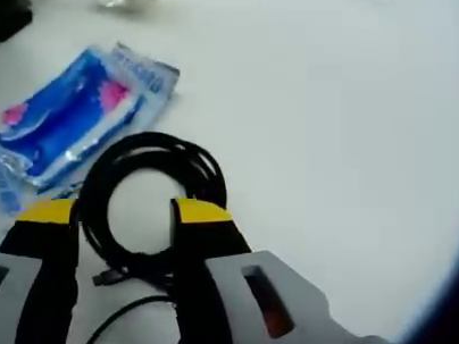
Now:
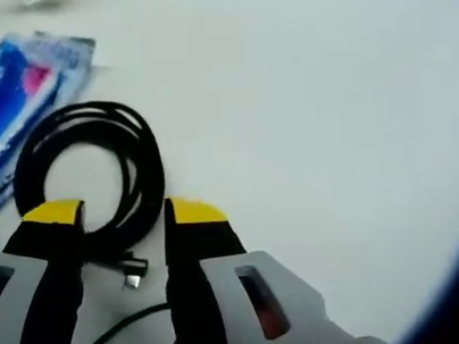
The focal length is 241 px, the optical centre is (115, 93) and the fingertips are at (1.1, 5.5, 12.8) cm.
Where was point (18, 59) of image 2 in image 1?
[100, 73]
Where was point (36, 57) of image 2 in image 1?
[118, 73]
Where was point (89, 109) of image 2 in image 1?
[165, 139]
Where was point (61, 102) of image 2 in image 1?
[138, 126]
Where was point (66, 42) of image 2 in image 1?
[150, 65]
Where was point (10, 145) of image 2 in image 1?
[81, 158]
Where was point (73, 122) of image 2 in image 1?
[145, 149]
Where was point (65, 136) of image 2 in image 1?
[135, 161]
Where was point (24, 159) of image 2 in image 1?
[93, 174]
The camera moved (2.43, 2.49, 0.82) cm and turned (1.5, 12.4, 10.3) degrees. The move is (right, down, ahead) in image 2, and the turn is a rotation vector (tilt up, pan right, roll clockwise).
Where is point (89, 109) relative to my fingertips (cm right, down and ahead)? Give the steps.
Same point in image 1: (165, 139)
Lens distortion: small
Corrected for the turn = (165, 139) rotated by (-1.5, -12.4, -10.3) degrees = (120, 139)
Disparity in x = 120 − 89 = 31 px
Pixels from centre = 120 − 115 = 5 px
Depth = (focal length × move right − pixels from centre × move ahead) ÷ disparity = (241 × 2.43 − 5 × 0.82) ÷ 31 = (585.63 − 4.1) ÷ 31 = 581.53 ÷ 31 = 18.8 cm
Right of the camera = (x − centre x) × depth ÷ focal length = (89 − 115) × 18.8 ÷ 241 = -2.0 cm
Down from the camera = (y − centre y) × depth ÷ focal length = (109 − 93) × 18.8 ÷ 241 = 1.2 cm
From the fingertips = (right, down, depth) − fingertips = (-2.0, 1.2, 18.8) − (1.1, 5.5, 12.8) = (-3.1, -4.3, 6.0) cm
Would closing now pinch that exact spot? no
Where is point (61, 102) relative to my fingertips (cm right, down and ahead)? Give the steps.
Same point in image 1: (138, 126)
Lens distortion: small
Corrected for the turn = (138, 126) rotated by (-1.5, -12.4, -10.3) degrees = (92, 132)
Disparity in x = 92 − 61 = 31 px
Pixels from centre = 92 − 115 = -23 px
Depth = (focal length × move right − pixels from centre × move ahead) ÷ disparity = (241 × 2.43 − (-23) × 0.82) ÷ 31 = (585.63 − (-18.86)) ÷ 31 = 604.49 ÷ 31 = 19.5 cm
Right of the camera = (x − centre x) × depth ÷ focal length = (61 − 115) × 19.5 ÷ 241 = -4.4 cm
Down from the camera = (y − centre y) × depth ÷ focal length = (102 − 93) × 19.5 ÷ 241 = 0.7 cm
From the fingertips = (right, down, depth) − fingertips = (-4.4, 0.7, 19.5) − (1.1, 5.5, 12.8) = (-5.5, -4.8, 6.7) cm
Would closing now pinch that exact spot? no
